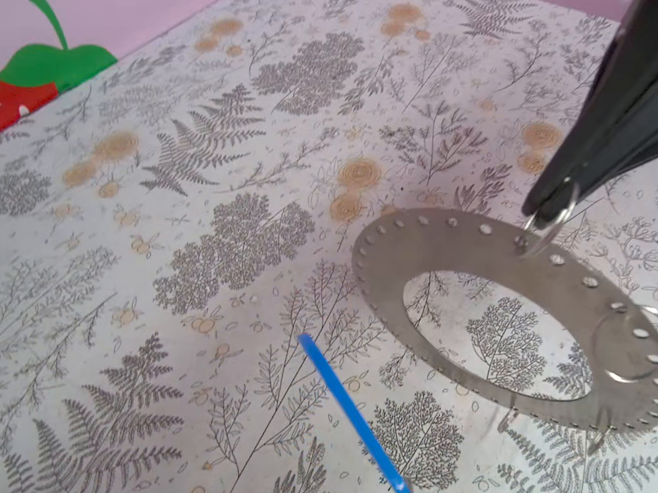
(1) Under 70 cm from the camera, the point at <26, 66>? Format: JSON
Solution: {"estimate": true}
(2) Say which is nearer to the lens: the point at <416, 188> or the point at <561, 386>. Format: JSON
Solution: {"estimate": "point at <561, 386>"}
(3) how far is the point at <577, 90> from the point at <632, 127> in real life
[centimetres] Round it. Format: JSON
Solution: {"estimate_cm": 40}
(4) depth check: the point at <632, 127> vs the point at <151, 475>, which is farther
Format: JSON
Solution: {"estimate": "point at <151, 475>"}
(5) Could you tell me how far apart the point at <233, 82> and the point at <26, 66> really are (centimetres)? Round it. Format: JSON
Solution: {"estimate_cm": 21}
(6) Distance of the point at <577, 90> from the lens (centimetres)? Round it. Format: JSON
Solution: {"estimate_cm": 42}
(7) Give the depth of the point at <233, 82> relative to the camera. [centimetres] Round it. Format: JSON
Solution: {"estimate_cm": 51}
